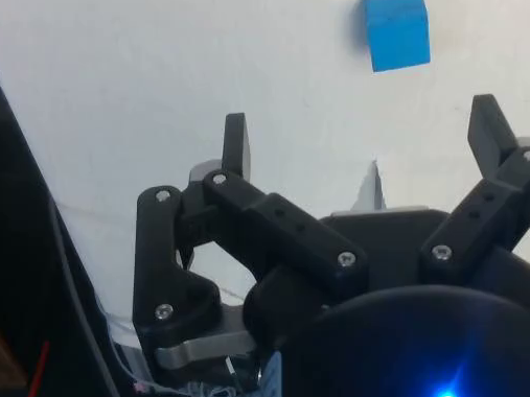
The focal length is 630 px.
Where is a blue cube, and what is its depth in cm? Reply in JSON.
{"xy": [396, 13], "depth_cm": 52.8}
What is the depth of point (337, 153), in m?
0.69
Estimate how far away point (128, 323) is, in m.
0.92
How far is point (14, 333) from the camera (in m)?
1.18
